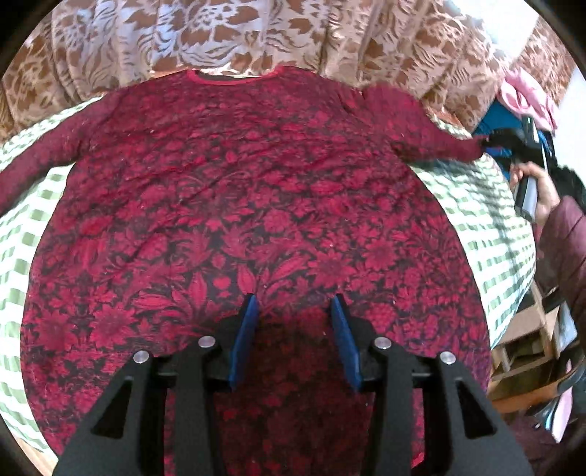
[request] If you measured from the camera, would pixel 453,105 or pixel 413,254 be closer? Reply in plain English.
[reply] Of pixel 453,105 and pixel 413,254, the shallower in depth is pixel 413,254.
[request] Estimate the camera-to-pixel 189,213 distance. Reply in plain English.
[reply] Looking through the camera, pixel 189,213 is about 142 millimeters away.
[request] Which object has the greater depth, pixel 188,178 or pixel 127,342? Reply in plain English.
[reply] Of pixel 188,178 and pixel 127,342, the more distant from the viewpoint is pixel 188,178.
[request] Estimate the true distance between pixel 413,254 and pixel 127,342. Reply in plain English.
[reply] The segment joining pixel 413,254 and pixel 127,342 has a length of 216 millimeters.
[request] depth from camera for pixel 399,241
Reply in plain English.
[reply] Pixel 399,241 is at a depth of 173 millimeters.
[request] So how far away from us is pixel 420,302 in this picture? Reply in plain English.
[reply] Looking through the camera, pixel 420,302 is about 151 millimeters away.
